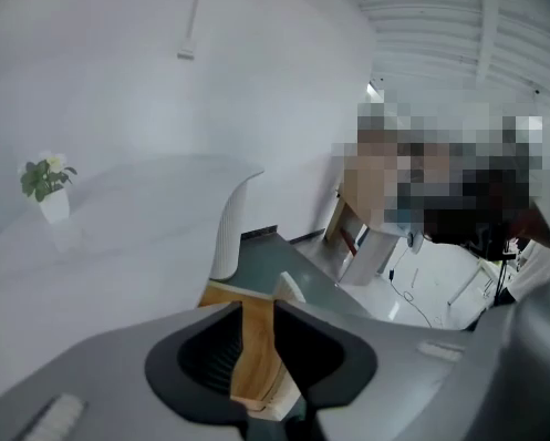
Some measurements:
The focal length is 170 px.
What depth does the camera see the surface at 239,67 at?
(A) 0.8 m
(B) 3.0 m
(C) 1.5 m
(D) 5.9 m
A
What depth does the camera see the surface at 242,255 at?
(A) 0.5 m
(B) 0.3 m
(C) 0.9 m
(D) 1.4 m
D
What depth does the camera see the surface at 341,150 at?
(A) 1.9 m
(B) 0.9 m
(C) 4.0 m
A
What depth does the camera see the surface at 392,228 at?
(A) 6.0 m
(B) 1.4 m
(C) 2.9 m
B
What depth does the camera see the surface at 304,277 at?
(A) 1.4 m
(B) 0.8 m
A
What depth does the camera see the surface at 248,153 at?
(A) 1.1 m
(B) 0.6 m
A
